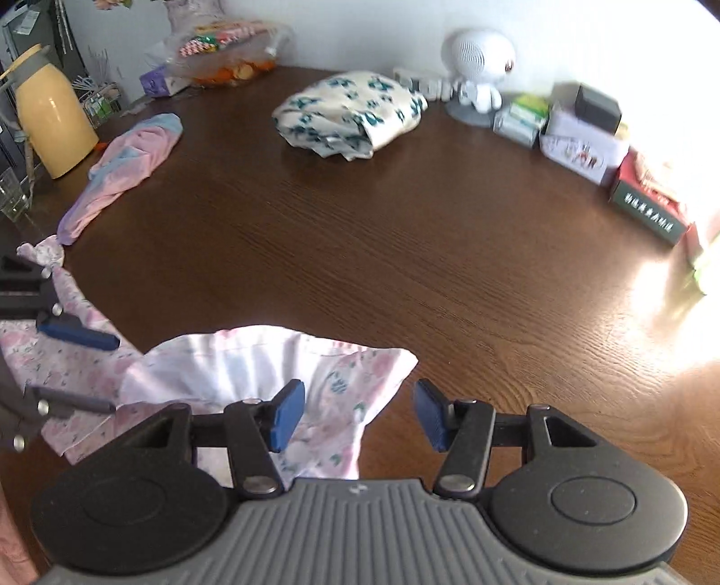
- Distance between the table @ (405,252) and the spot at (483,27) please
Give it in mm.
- 377 millimetres
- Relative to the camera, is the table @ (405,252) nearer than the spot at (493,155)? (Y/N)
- Y
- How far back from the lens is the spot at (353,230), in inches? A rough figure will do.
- 11 inches
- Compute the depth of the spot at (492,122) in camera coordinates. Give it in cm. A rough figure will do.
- 39 centimetres
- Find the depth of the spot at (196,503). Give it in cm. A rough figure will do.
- 5 centimetres
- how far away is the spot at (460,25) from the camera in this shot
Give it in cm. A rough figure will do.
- 35 centimetres
